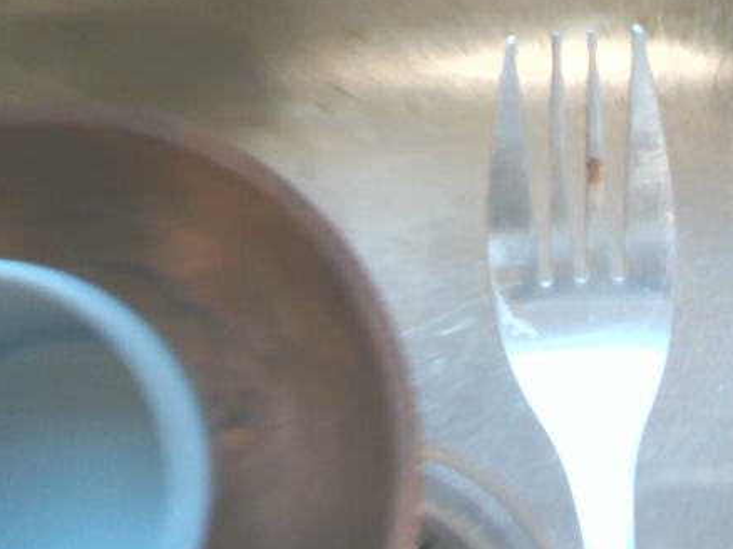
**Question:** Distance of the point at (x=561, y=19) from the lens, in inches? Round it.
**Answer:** 12 inches

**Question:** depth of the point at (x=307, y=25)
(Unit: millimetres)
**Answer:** 315 millimetres

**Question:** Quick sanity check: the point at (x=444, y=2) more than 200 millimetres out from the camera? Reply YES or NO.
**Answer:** YES

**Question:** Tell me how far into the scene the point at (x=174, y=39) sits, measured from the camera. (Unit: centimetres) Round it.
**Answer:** 32 centimetres

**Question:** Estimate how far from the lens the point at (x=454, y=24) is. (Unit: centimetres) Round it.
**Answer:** 31 centimetres

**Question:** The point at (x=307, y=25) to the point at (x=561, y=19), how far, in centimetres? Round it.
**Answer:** 8 centimetres

